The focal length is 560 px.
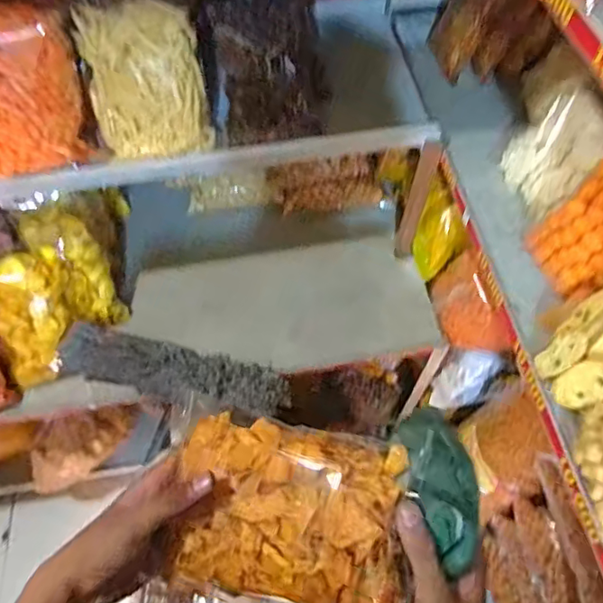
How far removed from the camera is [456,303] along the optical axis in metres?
0.951

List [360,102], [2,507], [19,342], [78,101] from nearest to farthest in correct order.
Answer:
[78,101], [360,102], [19,342], [2,507]

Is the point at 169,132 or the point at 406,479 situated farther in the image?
the point at 169,132

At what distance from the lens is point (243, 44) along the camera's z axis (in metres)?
0.758

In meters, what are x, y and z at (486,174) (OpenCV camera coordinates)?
(0.288, -0.200, 0.835)

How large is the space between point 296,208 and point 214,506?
31.01 inches

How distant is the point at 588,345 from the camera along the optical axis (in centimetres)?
61.1

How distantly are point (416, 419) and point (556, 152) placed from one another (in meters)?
0.502

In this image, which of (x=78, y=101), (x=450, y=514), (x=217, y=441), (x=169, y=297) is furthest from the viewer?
(x=169, y=297)

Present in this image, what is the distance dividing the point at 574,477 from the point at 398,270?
569 millimetres

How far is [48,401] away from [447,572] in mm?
791

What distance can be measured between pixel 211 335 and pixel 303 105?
0.532m

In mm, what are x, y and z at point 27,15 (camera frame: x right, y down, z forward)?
(-339, -355, 656)

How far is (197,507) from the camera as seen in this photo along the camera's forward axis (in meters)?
0.434

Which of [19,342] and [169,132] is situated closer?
[169,132]

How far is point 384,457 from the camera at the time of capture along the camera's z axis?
0.413 meters

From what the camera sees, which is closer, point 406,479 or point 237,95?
point 406,479

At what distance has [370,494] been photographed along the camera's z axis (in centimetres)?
40.1

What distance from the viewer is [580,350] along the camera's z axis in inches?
24.32

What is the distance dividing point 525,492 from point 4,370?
2.914 feet

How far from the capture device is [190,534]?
43.4 cm

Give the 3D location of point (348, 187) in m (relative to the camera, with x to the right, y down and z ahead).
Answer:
(0.097, -0.239, 1.121)

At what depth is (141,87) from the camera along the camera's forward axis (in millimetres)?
743
